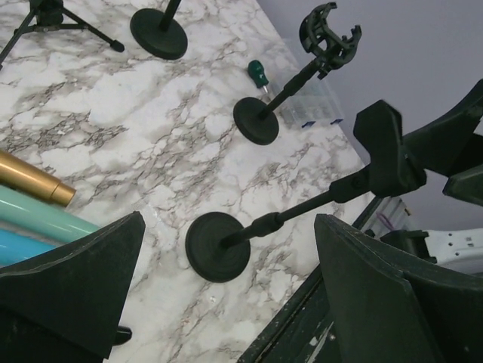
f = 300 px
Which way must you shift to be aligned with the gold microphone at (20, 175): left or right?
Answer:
Left.
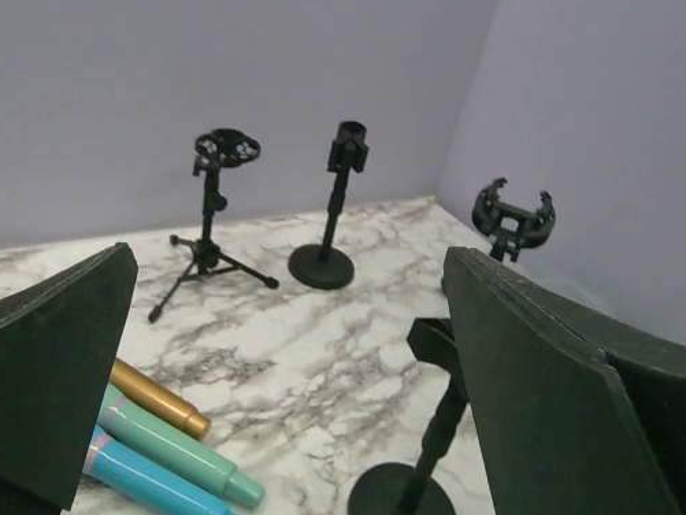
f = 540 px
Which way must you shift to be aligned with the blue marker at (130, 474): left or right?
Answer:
Left.
